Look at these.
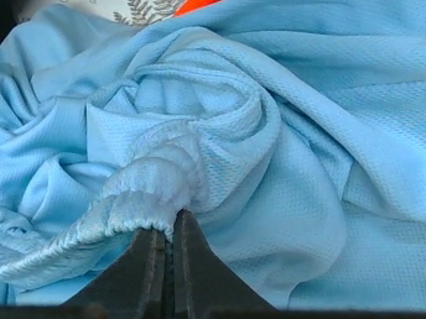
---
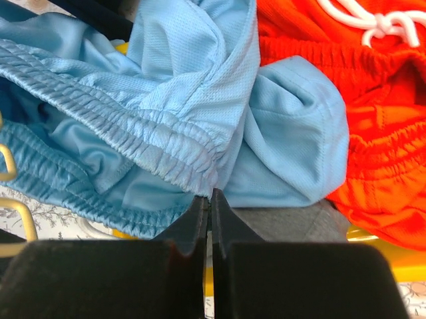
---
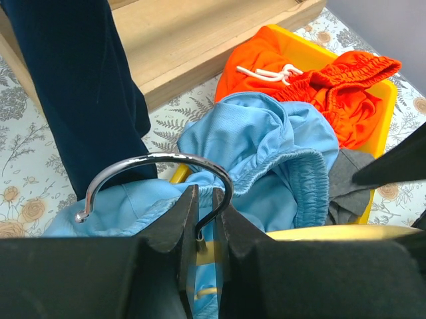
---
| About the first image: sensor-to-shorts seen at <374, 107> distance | 19.2 cm. |
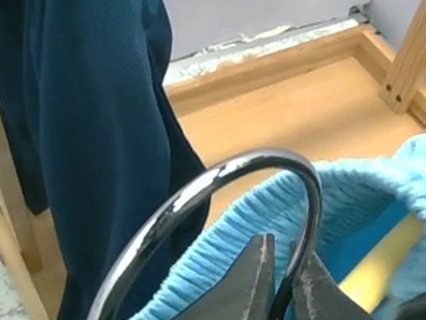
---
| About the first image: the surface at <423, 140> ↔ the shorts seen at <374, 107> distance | 2.2 cm. |
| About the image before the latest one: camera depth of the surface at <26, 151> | 36.7 cm. |
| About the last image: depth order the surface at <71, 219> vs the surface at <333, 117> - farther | The surface at <333, 117>. |
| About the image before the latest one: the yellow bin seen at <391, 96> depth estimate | 41.9 cm. |
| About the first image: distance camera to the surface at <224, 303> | 8.0 cm. |
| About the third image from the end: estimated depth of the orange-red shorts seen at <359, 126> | 18.4 cm. |
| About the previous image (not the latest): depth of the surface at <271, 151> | 28.7 cm. |
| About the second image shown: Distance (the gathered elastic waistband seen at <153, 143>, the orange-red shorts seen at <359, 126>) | 14.4 cm. |
